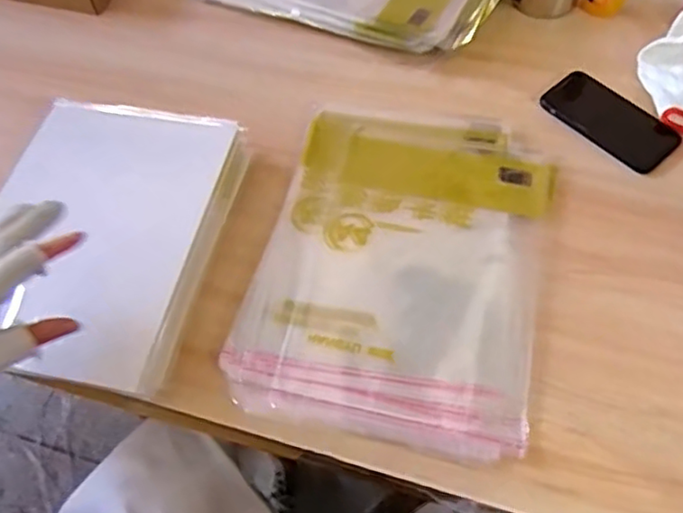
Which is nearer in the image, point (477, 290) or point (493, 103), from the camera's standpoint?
point (477, 290)

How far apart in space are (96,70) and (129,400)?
0.425 meters

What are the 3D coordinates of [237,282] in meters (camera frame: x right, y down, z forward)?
(-0.101, 0.025, 0.620)

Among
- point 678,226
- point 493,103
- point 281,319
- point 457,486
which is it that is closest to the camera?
point 457,486

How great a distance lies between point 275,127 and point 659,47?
0.459 metres

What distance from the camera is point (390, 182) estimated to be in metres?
0.676

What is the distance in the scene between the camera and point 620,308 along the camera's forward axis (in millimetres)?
605

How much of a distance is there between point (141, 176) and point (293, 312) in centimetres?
19.1

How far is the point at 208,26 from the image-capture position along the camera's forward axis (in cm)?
80.5

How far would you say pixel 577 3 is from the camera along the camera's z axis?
0.810m

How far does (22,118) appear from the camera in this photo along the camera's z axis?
2.417ft

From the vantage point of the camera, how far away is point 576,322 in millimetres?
598

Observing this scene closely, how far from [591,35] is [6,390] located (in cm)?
125.5

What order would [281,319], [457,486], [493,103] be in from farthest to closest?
[493,103], [281,319], [457,486]

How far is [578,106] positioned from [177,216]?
46.6cm

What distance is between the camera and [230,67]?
0.771m

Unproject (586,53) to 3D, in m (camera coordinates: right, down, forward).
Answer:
(0.299, -0.248, 0.780)

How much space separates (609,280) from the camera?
62.1 cm

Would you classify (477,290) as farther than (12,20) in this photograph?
No

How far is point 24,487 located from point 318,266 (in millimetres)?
975

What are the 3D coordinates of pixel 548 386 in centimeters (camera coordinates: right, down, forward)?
(18.4, 11.5, 56.7)

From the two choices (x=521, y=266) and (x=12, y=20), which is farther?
(x=12, y=20)

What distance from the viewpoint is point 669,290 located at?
0.615m
